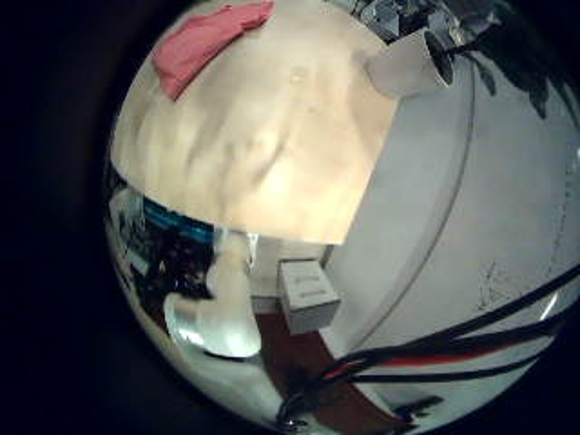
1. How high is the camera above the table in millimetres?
346
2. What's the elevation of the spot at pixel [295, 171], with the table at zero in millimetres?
0
